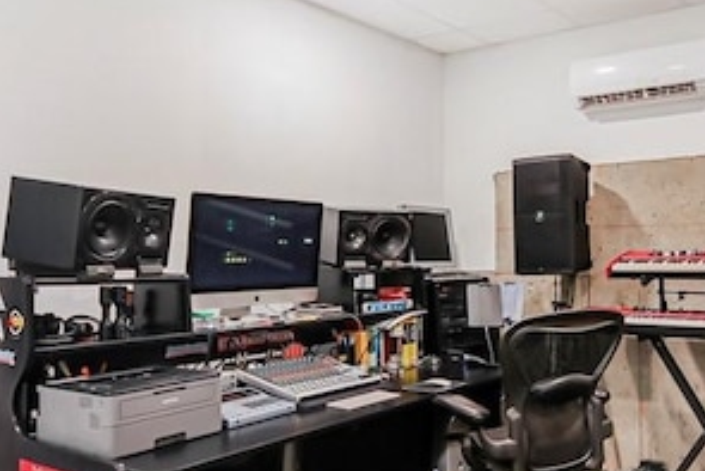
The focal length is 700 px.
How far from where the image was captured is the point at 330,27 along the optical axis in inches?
164

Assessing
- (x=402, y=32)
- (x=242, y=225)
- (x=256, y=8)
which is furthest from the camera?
(x=402, y=32)

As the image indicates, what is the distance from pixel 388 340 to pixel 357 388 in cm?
58

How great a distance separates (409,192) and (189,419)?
2554 millimetres

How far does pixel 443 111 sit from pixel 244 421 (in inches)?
117

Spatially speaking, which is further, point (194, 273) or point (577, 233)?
point (577, 233)

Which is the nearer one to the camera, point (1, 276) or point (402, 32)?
point (1, 276)

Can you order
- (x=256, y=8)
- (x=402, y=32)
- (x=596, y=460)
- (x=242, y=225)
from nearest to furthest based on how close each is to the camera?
1. (x=596, y=460)
2. (x=242, y=225)
3. (x=256, y=8)
4. (x=402, y=32)

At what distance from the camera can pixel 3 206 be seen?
296 cm

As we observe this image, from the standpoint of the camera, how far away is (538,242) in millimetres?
3839

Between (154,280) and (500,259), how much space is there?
94.9 inches

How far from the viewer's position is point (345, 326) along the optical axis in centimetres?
362

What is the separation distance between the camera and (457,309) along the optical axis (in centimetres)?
387

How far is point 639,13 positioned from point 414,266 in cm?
194

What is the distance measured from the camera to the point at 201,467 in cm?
212

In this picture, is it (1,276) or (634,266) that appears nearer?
(1,276)

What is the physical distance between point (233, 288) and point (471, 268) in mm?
1959

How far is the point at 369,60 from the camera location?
4.39 metres

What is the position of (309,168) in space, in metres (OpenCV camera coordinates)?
(-0.20, -0.35, 4.01)

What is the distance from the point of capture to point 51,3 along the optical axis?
3.10 metres

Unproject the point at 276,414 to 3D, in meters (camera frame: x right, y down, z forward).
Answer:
(-0.26, 0.66, 2.65)

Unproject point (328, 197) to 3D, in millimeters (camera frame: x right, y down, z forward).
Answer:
(-98, -205, 4111)

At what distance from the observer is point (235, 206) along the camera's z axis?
125 inches
